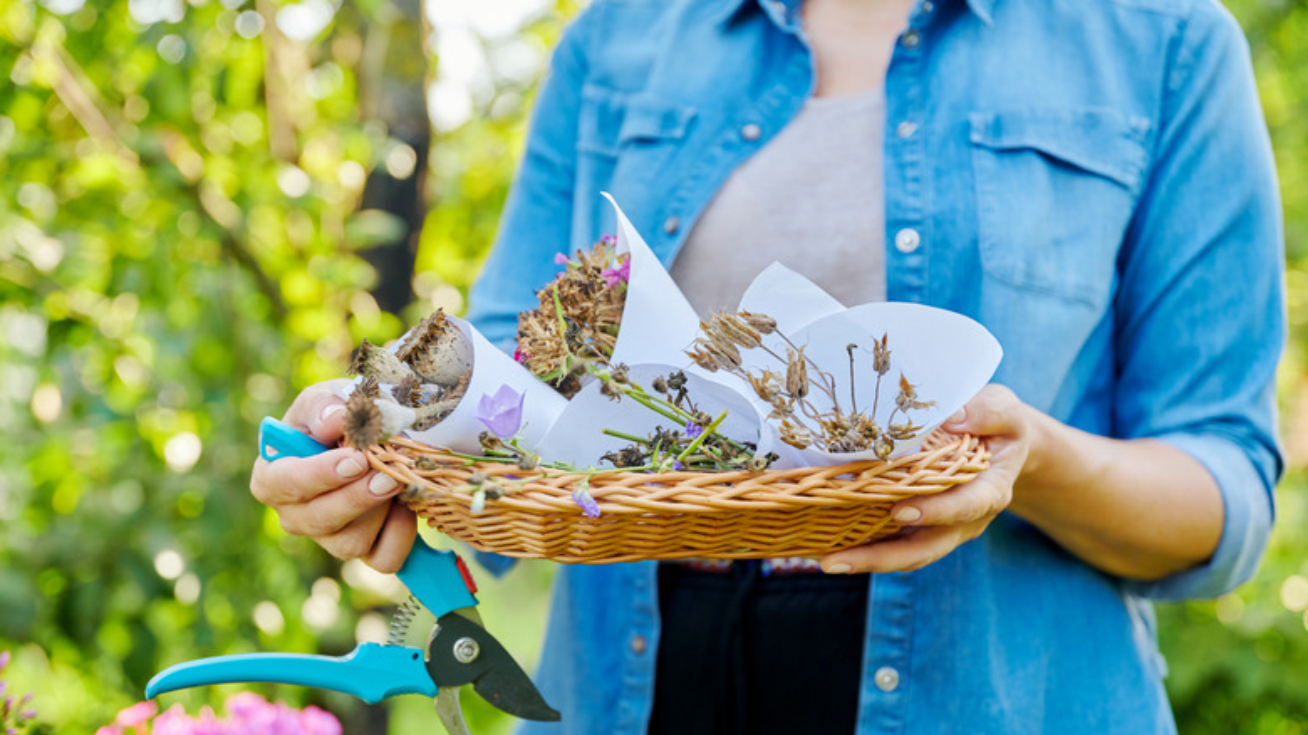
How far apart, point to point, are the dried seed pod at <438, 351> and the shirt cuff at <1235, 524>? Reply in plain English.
I'd say 49.1 cm.
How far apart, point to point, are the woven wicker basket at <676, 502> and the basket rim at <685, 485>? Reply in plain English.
I'd say 0.9 cm.
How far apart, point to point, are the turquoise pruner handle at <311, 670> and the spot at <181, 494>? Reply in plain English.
I'd say 66.8 cm.
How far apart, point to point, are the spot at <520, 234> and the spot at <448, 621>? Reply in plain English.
I'd say 34.7 cm.
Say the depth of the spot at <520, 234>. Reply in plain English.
Maybe 115.9 cm.
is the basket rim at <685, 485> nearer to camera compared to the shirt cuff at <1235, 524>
Yes.
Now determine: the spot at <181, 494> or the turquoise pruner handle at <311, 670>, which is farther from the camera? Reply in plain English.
The spot at <181, 494>, by depth.
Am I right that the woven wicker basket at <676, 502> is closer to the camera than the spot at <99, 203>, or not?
Yes.
